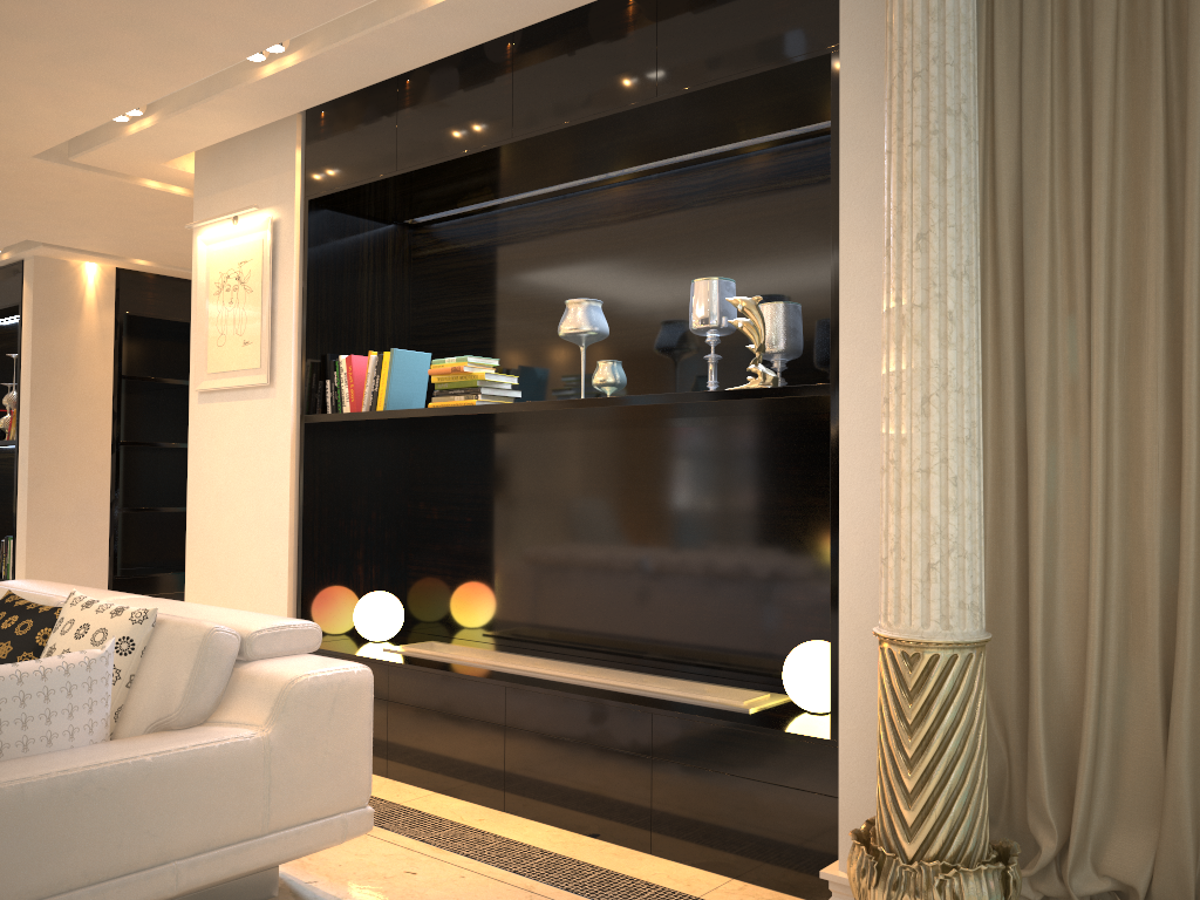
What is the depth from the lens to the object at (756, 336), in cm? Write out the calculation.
Opposite edges: (751, 296), (756, 387)
Physical span parallel to the image plane: about 27.4 cm
Span in the image = sqrt((756 - 751)^2 + (387 - 296)^2) = 91 px
Focal length: about 1040 px
Depth = focal length * physical span / span in the image = 1040 * 27.4 / 91 = 313.1 cm
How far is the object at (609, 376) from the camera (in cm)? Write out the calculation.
Opposite edges: (609, 359), (609, 396)
Physical span parallel to the image plane: about 13.0 cm
Span in the image = 396 - 359 = 37 px
Depth = focal length * physical span / span in the image = 1040 * 13.0 / 37 = 365.4 cm
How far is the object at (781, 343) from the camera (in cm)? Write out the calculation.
Opposite edges: (779, 301), (785, 385)
Physical span parallel to the image plane: about 27.3 cm
Span in the image = sqrt((785 - 779)^2 + (385 - 301)^2) = 84 px
Depth = focal length * physical span / span in the image = 1040 * 27.3 / 84 = 338.0 cm
